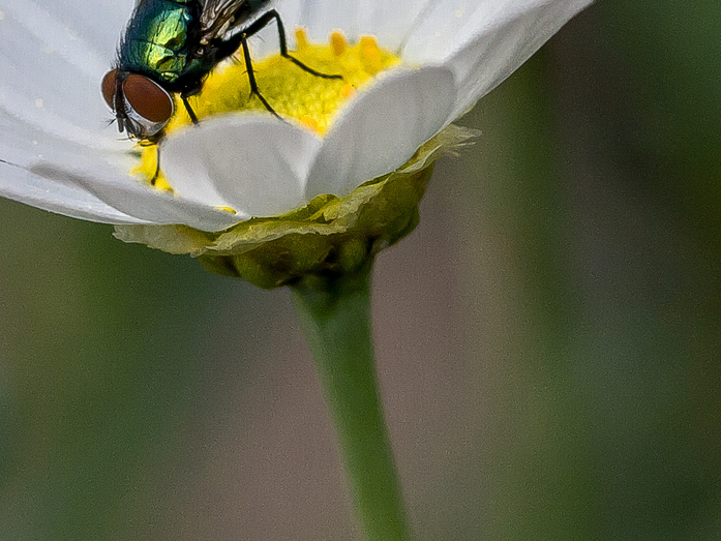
Next: overall length of the green sepal at (313, 227).
Approximately 1.2 centimeters.

